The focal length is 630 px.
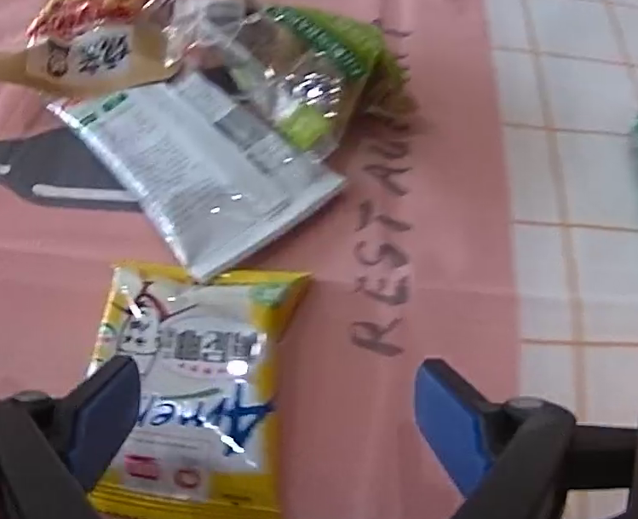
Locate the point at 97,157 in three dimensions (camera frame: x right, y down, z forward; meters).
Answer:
(-0.091, -0.042, 0.250)

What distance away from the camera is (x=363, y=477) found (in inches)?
7.13

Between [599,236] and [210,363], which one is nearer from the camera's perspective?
[210,363]

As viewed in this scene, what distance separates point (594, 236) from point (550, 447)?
0.531ft

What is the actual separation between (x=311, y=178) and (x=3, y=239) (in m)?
0.123

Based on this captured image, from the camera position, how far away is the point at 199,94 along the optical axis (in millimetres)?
253

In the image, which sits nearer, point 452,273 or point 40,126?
point 452,273

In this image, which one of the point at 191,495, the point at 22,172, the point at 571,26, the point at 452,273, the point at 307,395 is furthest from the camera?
the point at 571,26

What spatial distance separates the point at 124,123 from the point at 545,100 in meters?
0.178

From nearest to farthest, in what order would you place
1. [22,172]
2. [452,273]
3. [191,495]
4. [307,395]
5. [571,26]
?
[191,495]
[307,395]
[452,273]
[22,172]
[571,26]

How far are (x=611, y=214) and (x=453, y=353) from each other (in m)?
0.087

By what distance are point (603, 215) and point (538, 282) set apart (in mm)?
42

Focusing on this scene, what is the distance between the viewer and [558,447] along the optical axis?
80mm

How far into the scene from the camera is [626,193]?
231mm

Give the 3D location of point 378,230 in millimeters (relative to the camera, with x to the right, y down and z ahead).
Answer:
(21, -10, 226)

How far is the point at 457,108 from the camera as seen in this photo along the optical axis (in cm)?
25.6

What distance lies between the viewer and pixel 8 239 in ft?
0.754

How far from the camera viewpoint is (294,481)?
18.1 centimetres

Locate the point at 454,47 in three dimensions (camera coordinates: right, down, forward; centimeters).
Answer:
(6.3, -9.6, 27.6)

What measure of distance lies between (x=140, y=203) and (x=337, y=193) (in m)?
0.074

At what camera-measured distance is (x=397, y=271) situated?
21.7 cm

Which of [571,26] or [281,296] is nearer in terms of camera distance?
[281,296]

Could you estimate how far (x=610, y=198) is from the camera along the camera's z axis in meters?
0.230
